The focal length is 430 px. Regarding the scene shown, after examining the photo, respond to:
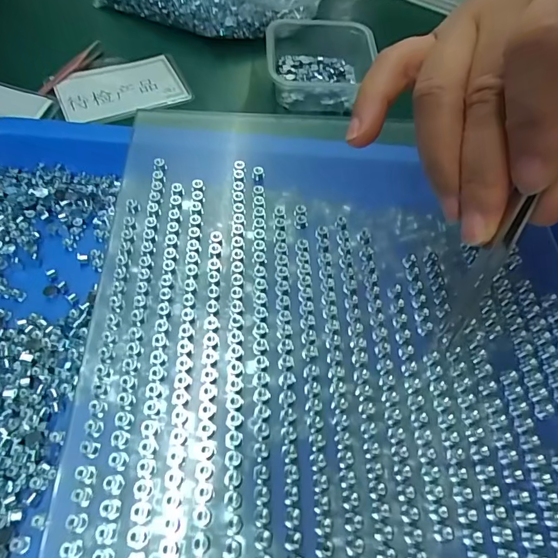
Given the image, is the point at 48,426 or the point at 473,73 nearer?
the point at 473,73

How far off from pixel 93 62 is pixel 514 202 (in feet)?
1.047

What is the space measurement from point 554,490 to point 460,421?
3.9cm

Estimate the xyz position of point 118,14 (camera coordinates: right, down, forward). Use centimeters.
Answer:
(-13.8, -22.7, 36.6)

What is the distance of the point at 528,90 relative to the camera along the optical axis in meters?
0.117

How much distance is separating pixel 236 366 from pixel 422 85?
0.125 m

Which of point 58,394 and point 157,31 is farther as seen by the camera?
point 157,31

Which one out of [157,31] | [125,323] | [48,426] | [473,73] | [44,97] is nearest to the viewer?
[473,73]

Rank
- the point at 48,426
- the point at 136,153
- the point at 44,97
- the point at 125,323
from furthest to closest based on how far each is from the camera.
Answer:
1. the point at 44,97
2. the point at 136,153
3. the point at 125,323
4. the point at 48,426

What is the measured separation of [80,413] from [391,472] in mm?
136

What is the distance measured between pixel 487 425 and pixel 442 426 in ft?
0.059

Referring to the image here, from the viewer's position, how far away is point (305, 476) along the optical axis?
15.7 cm

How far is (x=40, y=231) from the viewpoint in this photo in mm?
242

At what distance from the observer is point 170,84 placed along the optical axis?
12.60 inches

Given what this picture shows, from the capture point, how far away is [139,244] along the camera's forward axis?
232 mm

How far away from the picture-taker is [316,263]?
207 mm

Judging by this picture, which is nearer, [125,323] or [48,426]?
[48,426]

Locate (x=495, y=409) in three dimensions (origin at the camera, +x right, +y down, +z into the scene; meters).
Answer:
(0.087, 0.052, 0.174)

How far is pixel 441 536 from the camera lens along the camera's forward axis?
0.152m

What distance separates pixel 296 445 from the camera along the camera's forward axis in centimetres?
16.2

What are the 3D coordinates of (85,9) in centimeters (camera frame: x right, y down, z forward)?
(-16.9, -23.6, 37.3)

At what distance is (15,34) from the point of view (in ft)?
1.306

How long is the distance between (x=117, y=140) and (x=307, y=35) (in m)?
0.207
